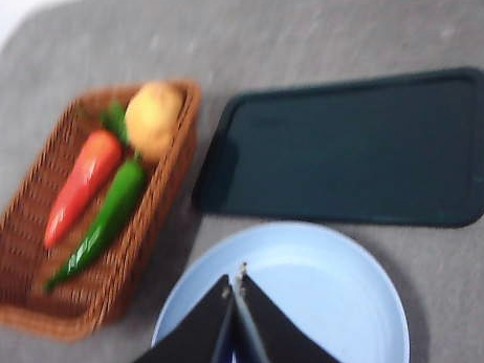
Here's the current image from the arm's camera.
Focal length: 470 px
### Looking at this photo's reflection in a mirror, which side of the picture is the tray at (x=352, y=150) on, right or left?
left

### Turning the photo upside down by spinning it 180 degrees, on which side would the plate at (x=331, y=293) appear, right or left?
left

